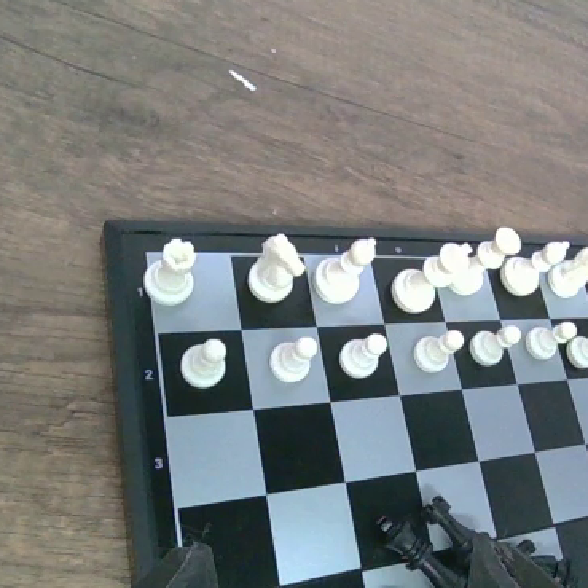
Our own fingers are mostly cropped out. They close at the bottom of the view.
Please say distance from gripper finger tip until the black-and-grey checked chessboard near (265,469). No need to be exact. Use a full sentence.
The gap between the jaw tips and the black-and-grey checked chessboard near (265,469) is about 13 cm.
how far ahead of the gripper tips is the black pawn near (407,544) along its axis
No need to be exact. Use a full sentence.
Counting only the direction the gripper points, the black pawn near (407,544) is ahead of the jaw tips by 11 cm.
Relative to the gripper, is the black pawn near (407,544) on the left?
no
